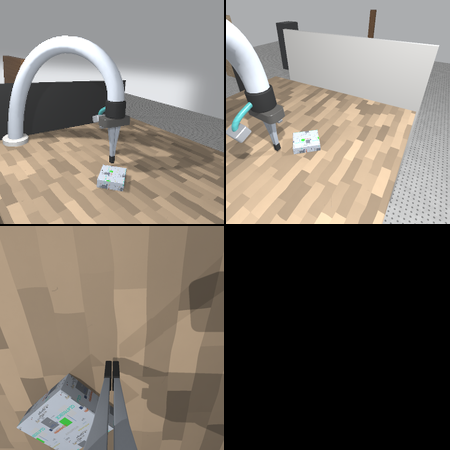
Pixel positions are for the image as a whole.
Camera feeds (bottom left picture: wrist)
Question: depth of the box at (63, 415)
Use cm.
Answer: 14.4 cm

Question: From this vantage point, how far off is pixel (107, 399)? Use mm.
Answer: 89 mm

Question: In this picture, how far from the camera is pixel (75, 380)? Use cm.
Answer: 15.3 cm

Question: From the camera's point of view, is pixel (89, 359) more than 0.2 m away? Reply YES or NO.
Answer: NO

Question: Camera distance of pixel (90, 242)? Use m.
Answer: 0.104 m

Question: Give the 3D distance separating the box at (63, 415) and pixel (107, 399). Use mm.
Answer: 83 mm

